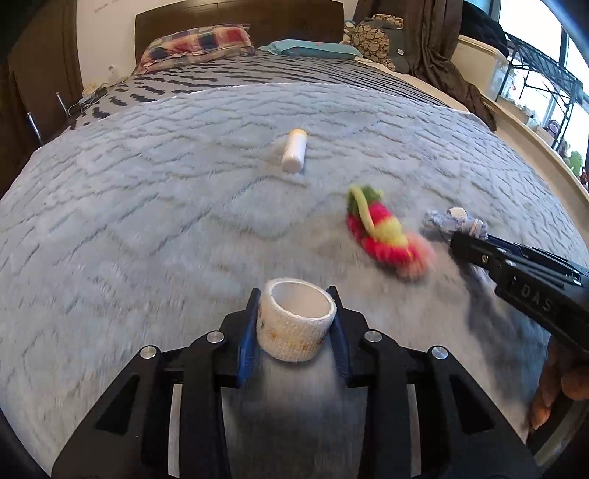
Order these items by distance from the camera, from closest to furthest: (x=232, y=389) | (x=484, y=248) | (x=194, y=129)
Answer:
(x=232, y=389) → (x=484, y=248) → (x=194, y=129)

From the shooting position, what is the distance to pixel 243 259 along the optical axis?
0.137 m

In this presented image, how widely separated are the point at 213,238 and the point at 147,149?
18.4 cm

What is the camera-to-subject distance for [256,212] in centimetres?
16.3

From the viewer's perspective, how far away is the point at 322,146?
0.230 m

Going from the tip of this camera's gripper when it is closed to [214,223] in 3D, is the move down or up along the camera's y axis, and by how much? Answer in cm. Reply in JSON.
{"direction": "up", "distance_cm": 4.5}

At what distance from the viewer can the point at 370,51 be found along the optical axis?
3.486 feet

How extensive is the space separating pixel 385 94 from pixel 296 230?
0.519 metres

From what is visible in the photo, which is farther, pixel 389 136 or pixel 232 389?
pixel 389 136

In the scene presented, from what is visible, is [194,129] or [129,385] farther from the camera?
[194,129]

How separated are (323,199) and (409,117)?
1.051 feet

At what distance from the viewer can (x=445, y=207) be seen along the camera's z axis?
0.597ft

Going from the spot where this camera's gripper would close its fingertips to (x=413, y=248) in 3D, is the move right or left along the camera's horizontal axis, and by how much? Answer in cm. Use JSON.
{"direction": "right", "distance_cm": 7.4}

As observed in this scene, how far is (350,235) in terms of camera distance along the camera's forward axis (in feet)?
0.506

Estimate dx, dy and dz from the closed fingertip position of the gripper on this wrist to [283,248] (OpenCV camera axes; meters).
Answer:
(-0.007, -0.028, 0.013)

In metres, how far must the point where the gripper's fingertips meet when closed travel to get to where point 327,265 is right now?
0.028

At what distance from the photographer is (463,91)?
72.1 cm

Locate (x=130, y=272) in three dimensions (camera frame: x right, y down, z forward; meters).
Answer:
(-0.109, 0.023, 0.121)

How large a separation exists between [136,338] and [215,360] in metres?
0.071

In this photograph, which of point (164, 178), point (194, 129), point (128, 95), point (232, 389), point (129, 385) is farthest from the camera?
point (128, 95)

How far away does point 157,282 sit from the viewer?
0.120m

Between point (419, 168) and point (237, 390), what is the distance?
262 mm

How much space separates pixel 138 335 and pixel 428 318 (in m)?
0.171

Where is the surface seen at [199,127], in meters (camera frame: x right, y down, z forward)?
(-0.127, -0.147, 0.258)

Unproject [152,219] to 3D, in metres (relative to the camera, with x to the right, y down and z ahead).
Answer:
(-0.111, -0.014, 0.152)

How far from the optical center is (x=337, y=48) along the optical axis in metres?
1.001
